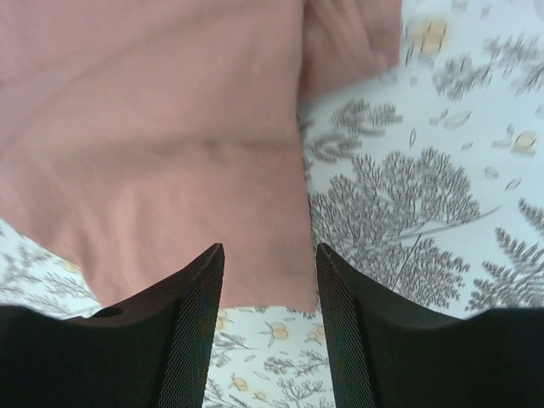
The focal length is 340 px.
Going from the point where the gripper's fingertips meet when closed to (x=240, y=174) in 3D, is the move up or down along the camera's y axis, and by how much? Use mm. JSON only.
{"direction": "up", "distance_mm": 38}

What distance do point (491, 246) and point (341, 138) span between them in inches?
3.93

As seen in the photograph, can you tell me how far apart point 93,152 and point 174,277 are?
0.443 feet

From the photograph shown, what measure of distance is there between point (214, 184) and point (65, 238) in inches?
4.85

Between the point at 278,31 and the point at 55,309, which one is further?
the point at 55,309

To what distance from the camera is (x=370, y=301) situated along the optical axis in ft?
0.272

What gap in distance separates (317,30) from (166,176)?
0.381 feet

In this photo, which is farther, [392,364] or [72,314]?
[72,314]

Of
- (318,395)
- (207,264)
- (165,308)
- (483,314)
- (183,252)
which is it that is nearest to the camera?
(483,314)

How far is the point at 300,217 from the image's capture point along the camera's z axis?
19.4 cm

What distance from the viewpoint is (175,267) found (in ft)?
0.737

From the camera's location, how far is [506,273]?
0.181 m

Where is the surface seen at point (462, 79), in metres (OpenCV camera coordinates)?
(0.086, -0.058, 0.149)

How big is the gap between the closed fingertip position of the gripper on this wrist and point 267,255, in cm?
6.1

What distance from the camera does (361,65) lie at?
15.3 cm

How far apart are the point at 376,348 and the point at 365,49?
0.133m

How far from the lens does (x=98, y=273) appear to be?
0.799 feet

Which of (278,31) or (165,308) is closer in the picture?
(165,308)

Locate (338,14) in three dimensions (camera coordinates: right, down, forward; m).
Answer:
(0.029, -0.084, 0.145)

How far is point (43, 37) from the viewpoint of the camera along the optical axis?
7.09 inches

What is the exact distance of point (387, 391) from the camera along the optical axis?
62mm

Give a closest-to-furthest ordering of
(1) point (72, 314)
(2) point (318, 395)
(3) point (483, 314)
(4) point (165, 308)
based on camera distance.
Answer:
(3) point (483, 314), (4) point (165, 308), (2) point (318, 395), (1) point (72, 314)

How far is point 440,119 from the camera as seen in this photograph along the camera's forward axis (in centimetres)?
15.7

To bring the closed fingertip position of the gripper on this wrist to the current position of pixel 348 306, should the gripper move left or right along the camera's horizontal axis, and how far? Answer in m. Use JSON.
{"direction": "right", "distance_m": 0.021}

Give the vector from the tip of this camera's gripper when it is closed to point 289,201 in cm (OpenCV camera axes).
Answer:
(1.1, -2.3, 4.2)

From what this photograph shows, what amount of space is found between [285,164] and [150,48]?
0.301 ft

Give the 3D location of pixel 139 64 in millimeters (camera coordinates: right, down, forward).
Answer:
(-69, -75, 174)
